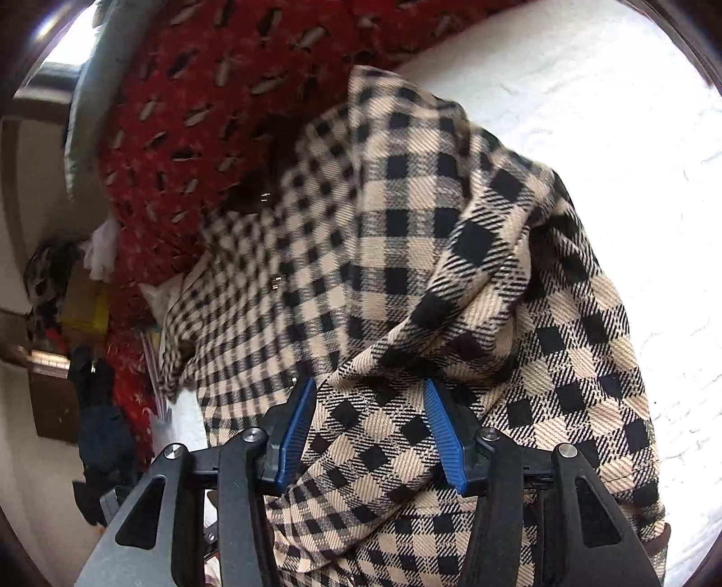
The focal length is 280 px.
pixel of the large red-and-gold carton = not in view
